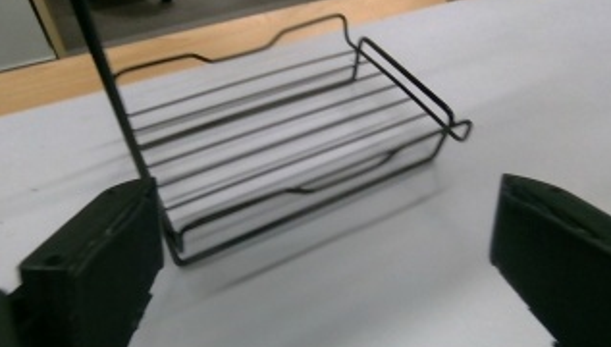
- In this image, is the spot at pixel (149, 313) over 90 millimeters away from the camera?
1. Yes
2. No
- 1.
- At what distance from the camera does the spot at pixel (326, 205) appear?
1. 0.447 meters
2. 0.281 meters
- 2.
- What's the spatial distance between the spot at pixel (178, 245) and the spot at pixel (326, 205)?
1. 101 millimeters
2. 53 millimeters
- 1.
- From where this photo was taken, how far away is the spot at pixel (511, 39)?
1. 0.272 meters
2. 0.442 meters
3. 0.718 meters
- 2.
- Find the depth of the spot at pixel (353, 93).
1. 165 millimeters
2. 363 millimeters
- 2.
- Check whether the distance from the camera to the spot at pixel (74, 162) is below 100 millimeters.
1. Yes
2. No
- 2.
